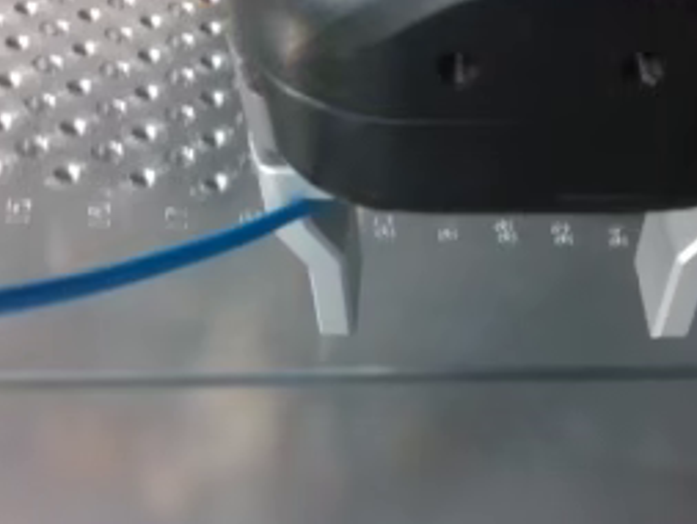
Input: Ranking the surface at (17, 17) and the surface at (246, 489) by distance from the camera, which comes out farther?
Output: surface at (17, 17)
Input: How far away does the surface at (610, 255) sit from the point where this was shot? Answer in cm. Digits only.
Output: 26.4
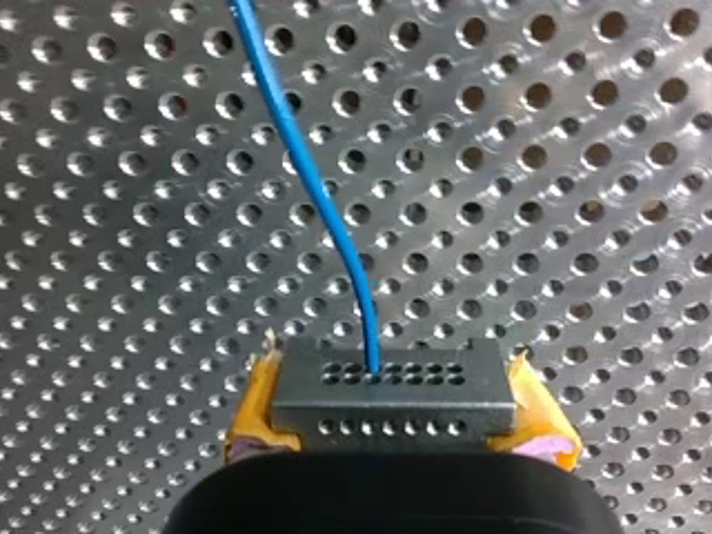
Input: How far away does the surface at (147, 190) sit from the point where this was shot? Answer in cm. Digits only.
Output: 25.0
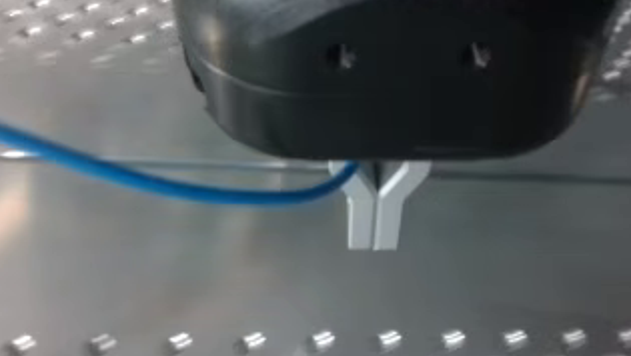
Input: How far away does the surface at (23, 147) sit from the point where this was shot? Answer in cm. Digits only.
Output: 20.2
